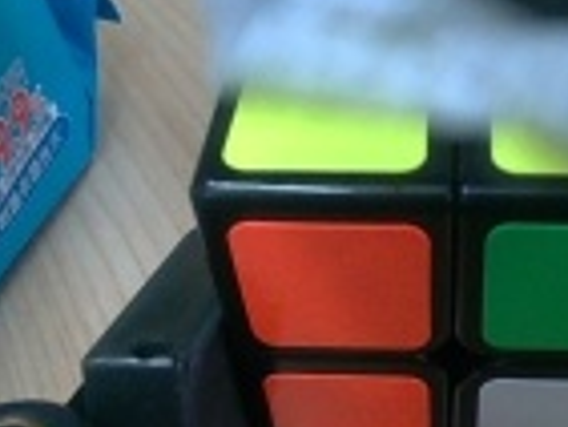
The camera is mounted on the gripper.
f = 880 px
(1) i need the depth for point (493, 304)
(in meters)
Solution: 0.061 meters.
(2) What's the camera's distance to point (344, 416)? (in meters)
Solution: 0.072 meters.
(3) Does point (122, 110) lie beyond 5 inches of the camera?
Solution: Yes.
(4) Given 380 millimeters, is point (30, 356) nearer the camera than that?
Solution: Yes.
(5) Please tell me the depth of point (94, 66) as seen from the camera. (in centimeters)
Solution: 19.7 centimeters.
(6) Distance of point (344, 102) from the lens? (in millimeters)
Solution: 61 millimeters.
